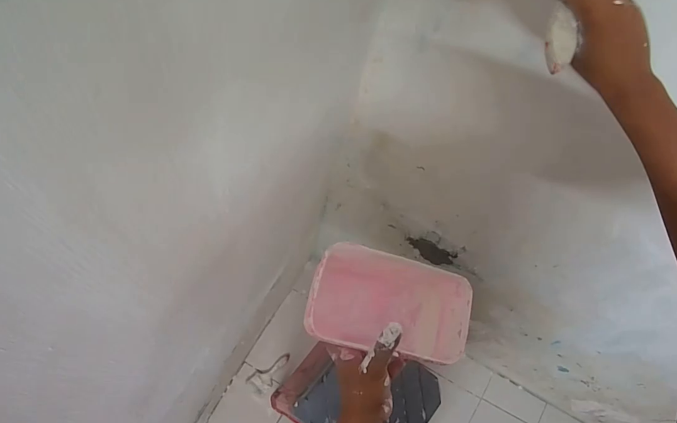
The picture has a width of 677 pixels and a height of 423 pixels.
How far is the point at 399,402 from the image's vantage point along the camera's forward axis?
0.780m

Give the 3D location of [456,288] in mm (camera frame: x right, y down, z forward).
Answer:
(147, 94, 460)

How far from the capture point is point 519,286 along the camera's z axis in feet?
2.572

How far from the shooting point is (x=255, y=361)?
1176 millimetres

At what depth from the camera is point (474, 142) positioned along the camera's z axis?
562mm

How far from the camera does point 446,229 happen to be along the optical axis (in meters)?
0.780

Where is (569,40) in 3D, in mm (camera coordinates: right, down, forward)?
(163, -127, 222)

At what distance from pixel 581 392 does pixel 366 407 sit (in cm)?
112.2

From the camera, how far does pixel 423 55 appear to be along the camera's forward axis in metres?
0.488

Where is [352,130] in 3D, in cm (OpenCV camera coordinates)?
(2.5, -14.7, 69.4)

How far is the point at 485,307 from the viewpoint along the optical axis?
37.75 inches

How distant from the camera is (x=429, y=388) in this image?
810 mm

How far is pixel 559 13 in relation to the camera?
0.733 ft
